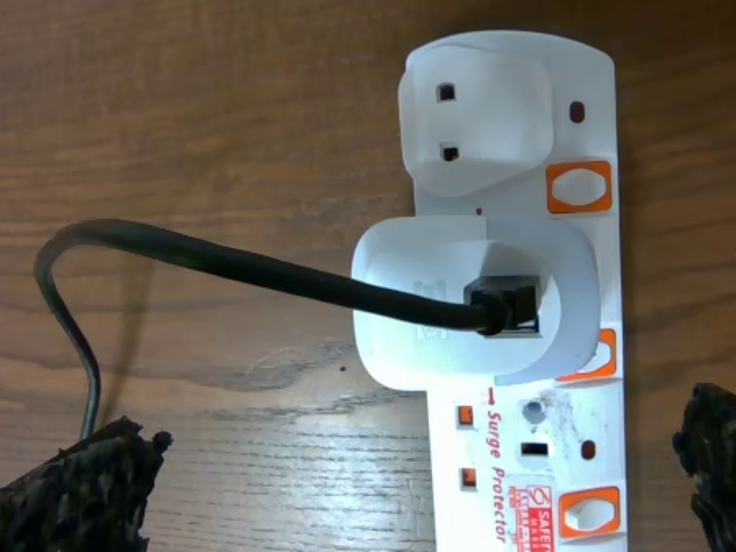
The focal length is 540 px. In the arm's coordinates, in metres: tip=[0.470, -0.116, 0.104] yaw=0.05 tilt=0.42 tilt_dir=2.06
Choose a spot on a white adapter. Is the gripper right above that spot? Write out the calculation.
White adapter: pixel (505, 92)
Spot straight below the gripper: (428, 371)
Error right in the image ~ 0.020 m
Error up in the image ~ 0.080 m
Image right, in the arm's axes = (cos(yaw), sin(yaw)) = (cos(0.05), sin(0.05)) = (0.999, 0.050)
Image up, in the arm's axes = (-sin(yaw), cos(yaw)) = (-0.050, 0.999)
Move = error right * image right + error up * image up = 0.020 * (0.999, 0.050) + 0.080 * (-0.050, 0.999) = (0.016, 0.081) m
Goal = tip + move = (0.470, -0.116) + (0.016, 0.081) = (0.486, -0.035) m
Length of the move = sqrt(0.016**2 + 0.081**2) = 0.083 m
Lined up (within 0.02 m)? 0.083 >= 0.02, so no
